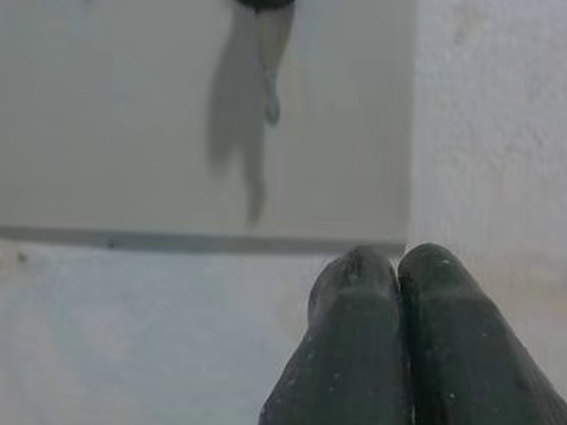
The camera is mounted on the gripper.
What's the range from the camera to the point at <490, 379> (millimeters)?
62 mm.
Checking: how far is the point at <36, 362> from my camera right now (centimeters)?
35.0 cm.
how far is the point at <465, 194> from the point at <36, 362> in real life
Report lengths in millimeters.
259 mm.
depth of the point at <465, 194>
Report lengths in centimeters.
27.1 cm.
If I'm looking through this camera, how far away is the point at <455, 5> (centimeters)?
24.3 cm.
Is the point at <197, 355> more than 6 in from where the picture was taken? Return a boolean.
True
